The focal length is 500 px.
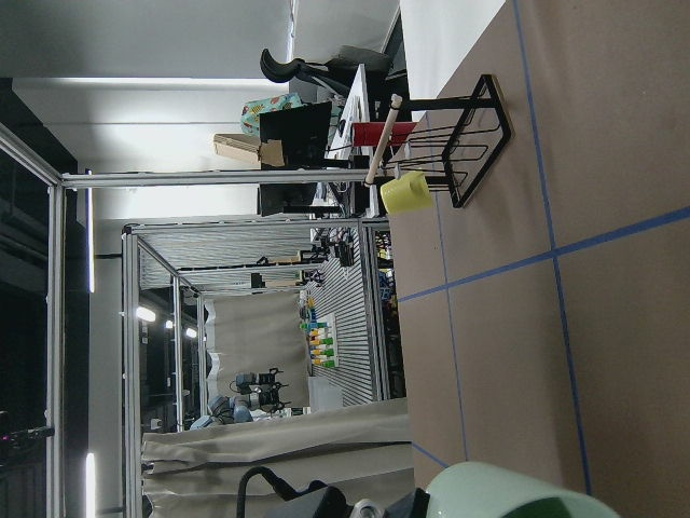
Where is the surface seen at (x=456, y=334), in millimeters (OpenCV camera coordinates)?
(231, 159, 1032)

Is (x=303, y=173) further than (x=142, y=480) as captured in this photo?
No

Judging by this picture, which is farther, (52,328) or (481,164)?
(52,328)

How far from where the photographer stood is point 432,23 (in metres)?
1.329

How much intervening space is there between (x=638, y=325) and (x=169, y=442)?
5.509 feet

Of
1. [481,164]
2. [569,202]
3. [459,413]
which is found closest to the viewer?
[569,202]

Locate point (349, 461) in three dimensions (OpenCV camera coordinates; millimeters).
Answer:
(17, 737, 1797)

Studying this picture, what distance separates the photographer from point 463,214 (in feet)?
3.166

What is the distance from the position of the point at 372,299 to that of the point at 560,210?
4.754 feet

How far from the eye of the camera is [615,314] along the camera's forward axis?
0.569 m

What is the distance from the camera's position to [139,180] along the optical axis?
4.631 feet

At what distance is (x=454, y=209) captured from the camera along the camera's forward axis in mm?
1005

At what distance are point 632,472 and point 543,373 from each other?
0.184 metres

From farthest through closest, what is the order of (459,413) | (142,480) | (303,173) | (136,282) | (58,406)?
1. (136,282)
2. (142,480)
3. (303,173)
4. (58,406)
5. (459,413)

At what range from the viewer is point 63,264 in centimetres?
129.5

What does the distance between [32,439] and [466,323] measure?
41.78 inches

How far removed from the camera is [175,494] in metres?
1.744

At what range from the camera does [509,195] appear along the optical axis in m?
0.789

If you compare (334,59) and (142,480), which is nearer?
(142,480)

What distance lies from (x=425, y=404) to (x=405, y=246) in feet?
1.352

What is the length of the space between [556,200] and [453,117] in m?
0.384

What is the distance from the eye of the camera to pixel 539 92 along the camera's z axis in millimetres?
688

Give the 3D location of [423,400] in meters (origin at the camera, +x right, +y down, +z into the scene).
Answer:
(0.200, 0.368, 1.276)
